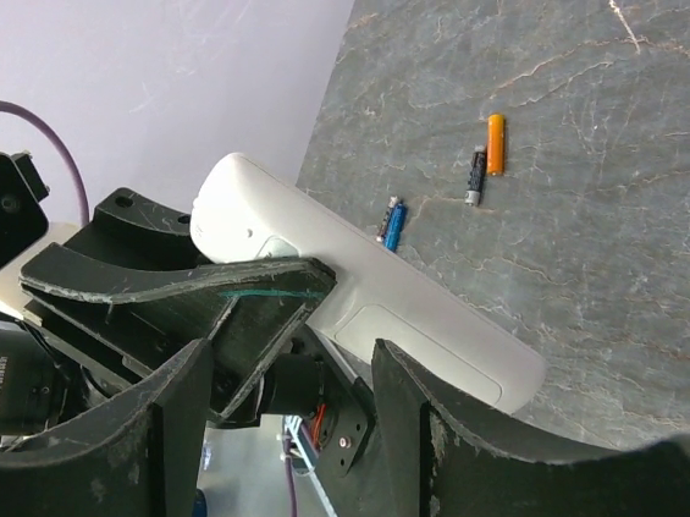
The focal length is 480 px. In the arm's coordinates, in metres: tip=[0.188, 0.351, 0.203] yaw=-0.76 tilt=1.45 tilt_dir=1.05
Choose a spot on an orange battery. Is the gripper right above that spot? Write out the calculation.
Orange battery: pixel (496, 143)
Where the gripper would land: (639, 399)
Gap right in the image ≈ -0.036 m
Gap up in the image ≈ 0.181 m
Image right, in the arm's axes = (cos(yaw), sin(yaw)) = (cos(-0.76), sin(-0.76)) = (0.725, -0.689)
Image up, in the arm's axes = (-sin(yaw), cos(yaw)) = (0.689, 0.725)
Move = gap right × image right + gap up × image up = -0.036 × (0.725, -0.689) + 0.181 × (0.689, 0.725) = (0.099, 0.156) m
New position = tip + move = (0.188, 0.351) + (0.099, 0.156) = (0.287, 0.507) m
Length of the move = √(0.099² + 0.156²) = 0.185 m
Lined up (within 0.02 m)? 0.185 ≥ 0.02, so no
